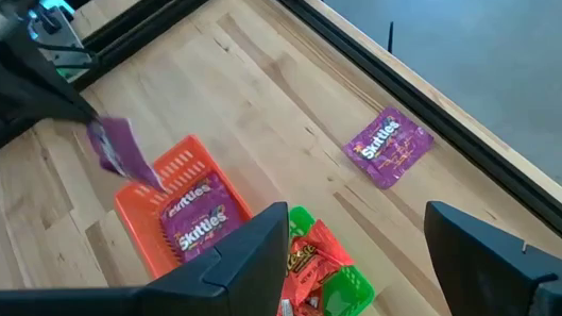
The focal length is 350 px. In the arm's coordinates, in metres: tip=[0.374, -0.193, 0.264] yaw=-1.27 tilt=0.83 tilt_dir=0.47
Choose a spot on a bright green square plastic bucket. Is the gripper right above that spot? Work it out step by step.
Bright green square plastic bucket: pixel (348, 295)
Spot straight below the gripper: (392, 293)
Gap right in the picture ~ -0.043 m
Gap up in the picture ~ -0.001 m
Picture right, in the arm's axes = (cos(yaw), sin(yaw)) = (cos(-1.27), sin(-1.27)) = (0.296, -0.955)
Picture up, in the arm's axes = (-sin(yaw), cos(yaw)) = (0.955, 0.296)
Move = gap right * picture right + gap up * picture up = -0.043 * (0.296, -0.955) + (-0.001) * (0.955, 0.296) = (-0.014, 0.041) m
Target = tip + move = (0.374, -0.193) + (-0.014, 0.041) = (0.360, -0.152) m
Distance to move = sqrt((-0.014)**2 + 0.041**2) = 0.043 m
Lined up (within 0.02 m)? 0.043 >= 0.02, so no
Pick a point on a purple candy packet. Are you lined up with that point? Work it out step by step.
Purple candy packet: pixel (391, 144)
Spot straight below the gripper: (392, 293)
Gap right in the picture ~ 0.011 m
Gap up in the picture ~ 0.163 m
Picture right, in the arm's axes = (cos(yaw), sin(yaw)) = (cos(-1.27), sin(-1.27)) = (0.296, -0.955)
Picture up, in the arm's axes = (-sin(yaw), cos(yaw)) = (0.955, 0.296)
Move = gap right * picture right + gap up * picture up = 0.011 * (0.296, -0.955) + 0.163 * (0.955, 0.296) = (0.159, 0.038) m
Target = tip + move = (0.374, -0.193) + (0.159, 0.038) = (0.533, -0.155) m
Distance to move = sqrt(0.159**2 + 0.038**2) = 0.163 m
Lined up (within 0.02 m)? 0.163 >= 0.02, so no
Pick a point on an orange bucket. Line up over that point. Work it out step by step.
Orange bucket: pixel (186, 163)
Spot straight below the gripper: (392, 293)
Gap right in the picture ~ -0.231 m
Gap up in the picture ~ 0.145 m
Picture right, in the arm's axes = (cos(yaw), sin(yaw)) = (cos(-1.27), sin(-1.27)) = (0.296, -0.955)
Picture up, in the arm's axes = (-sin(yaw), cos(yaw)) = (0.955, 0.296)
Move = gap right * picture right + gap up * picture up = -0.231 * (0.296, -0.955) + 0.145 * (0.955, 0.296) = (0.070, 0.264) m
Target = tip + move = (0.374, -0.193) + (0.070, 0.264) = (0.444, 0.071) m
Distance to move = sqrt(0.070**2 + 0.264**2) = 0.273 m
Lined up to begin with (within 0.02 m)? 0.273 >= 0.02, so no
